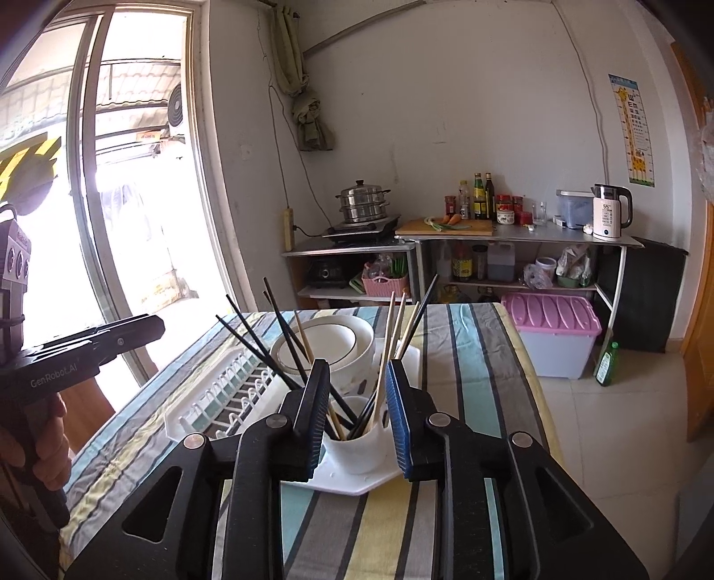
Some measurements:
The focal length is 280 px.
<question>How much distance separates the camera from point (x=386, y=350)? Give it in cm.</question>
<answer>24.7 centimeters.</answer>
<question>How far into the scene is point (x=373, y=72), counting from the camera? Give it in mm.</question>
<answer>1259 millimeters.</answer>
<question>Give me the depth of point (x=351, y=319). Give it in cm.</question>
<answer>43.5 centimeters.</answer>
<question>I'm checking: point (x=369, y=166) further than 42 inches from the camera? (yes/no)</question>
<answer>Yes.</answer>
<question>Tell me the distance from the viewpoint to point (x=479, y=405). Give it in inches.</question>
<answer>12.6 inches.</answer>
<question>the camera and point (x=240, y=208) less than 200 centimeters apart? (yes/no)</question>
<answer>Yes.</answer>
